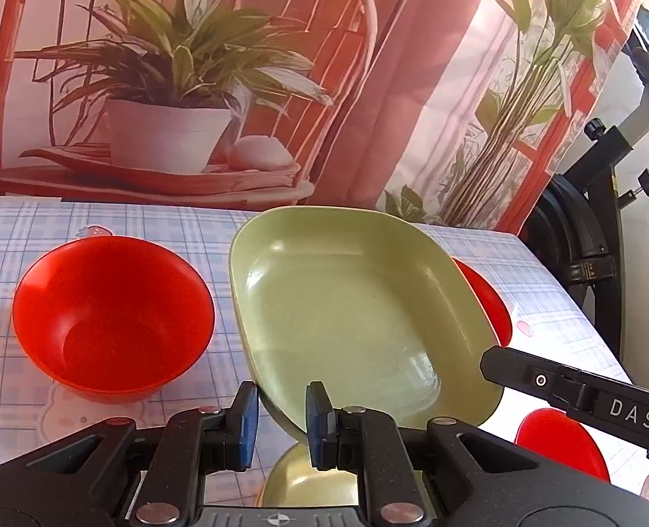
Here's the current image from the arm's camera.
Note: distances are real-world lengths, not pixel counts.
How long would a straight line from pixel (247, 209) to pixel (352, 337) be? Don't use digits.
Three hundred sixty-eight millimetres.
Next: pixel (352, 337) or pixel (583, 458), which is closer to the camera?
Pixel (352, 337).
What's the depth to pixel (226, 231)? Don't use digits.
Three hundred seventy-eight millimetres.
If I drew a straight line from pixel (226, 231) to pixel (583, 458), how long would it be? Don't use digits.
Three hundred seventy-five millimetres.
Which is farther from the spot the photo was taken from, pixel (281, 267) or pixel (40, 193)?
Pixel (40, 193).
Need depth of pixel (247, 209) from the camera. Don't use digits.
Five hundred forty-four millimetres.
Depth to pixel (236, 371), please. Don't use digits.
Two hundred sixty-six millimetres.
